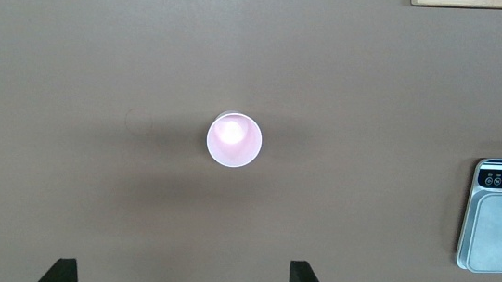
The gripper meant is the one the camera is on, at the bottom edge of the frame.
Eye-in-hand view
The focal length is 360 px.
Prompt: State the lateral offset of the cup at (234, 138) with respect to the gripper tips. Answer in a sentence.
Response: Taken left-right from the claw, the cup at (234, 138) is located 50 mm to the right.

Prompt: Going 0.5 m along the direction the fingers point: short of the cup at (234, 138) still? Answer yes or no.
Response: no

